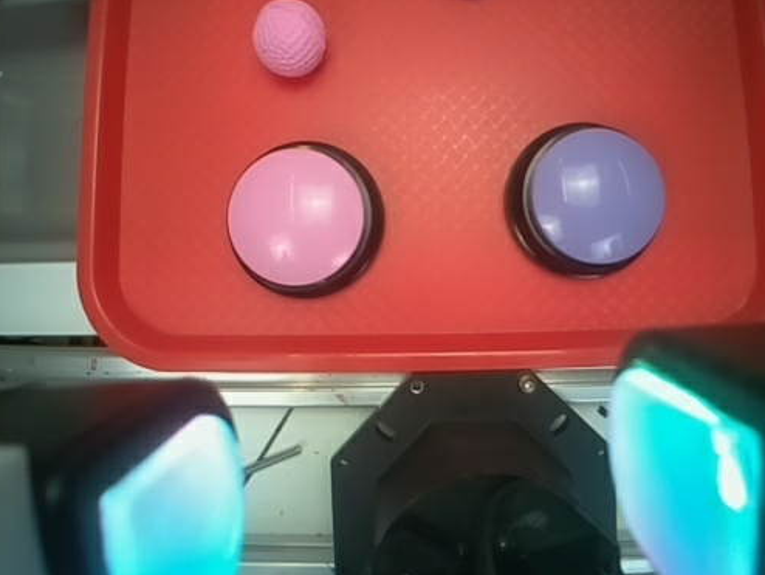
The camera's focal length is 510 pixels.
[request] How wide does the hand have to open to take the purple button seen at (593, 199)?
[A] 126 mm
[B] 76 mm
[reply] [B] 76 mm
[request] How far are the pink button seen at (302, 222) and the purple button seen at (593, 199) from each other?
[A] 81 mm
[B] 151 mm
[reply] [B] 151 mm
[request] Calculate the distance from the pink ball seen at (288, 37) to the red tray seen at (426, 337).
[A] 181 mm
[B] 105 mm
[reply] [A] 181 mm
